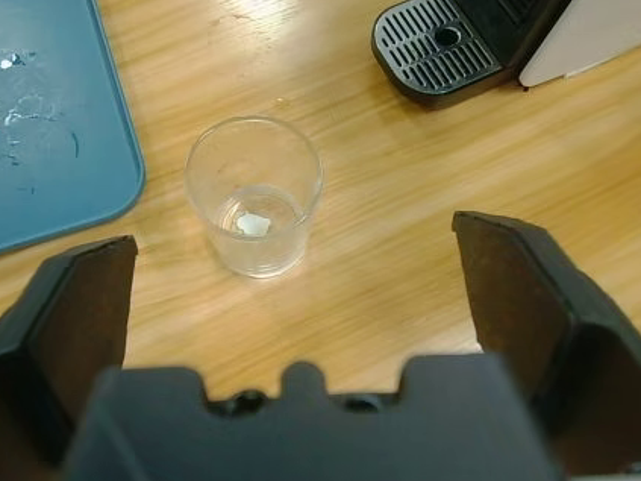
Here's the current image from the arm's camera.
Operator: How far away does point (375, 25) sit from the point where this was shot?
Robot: The depth is 348 millimetres.
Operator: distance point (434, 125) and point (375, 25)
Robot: They're about 86 millimetres apart.
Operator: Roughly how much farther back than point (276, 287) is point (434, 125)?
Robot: 56 millimetres behind.
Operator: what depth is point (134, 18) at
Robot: Roughly 361 millimetres.
